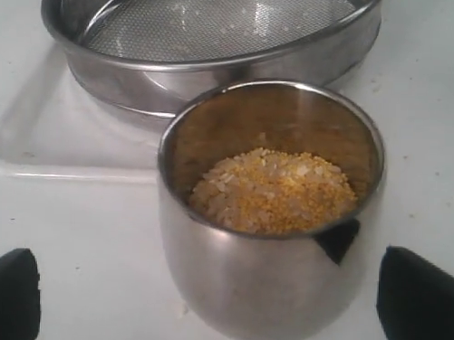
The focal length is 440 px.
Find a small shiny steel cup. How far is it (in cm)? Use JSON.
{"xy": [255, 287], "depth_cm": 12.4}
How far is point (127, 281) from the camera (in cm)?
19.0
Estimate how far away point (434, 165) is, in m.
0.22
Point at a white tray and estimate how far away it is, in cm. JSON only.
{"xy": [54, 133], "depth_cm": 25.7}
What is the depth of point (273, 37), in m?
0.30
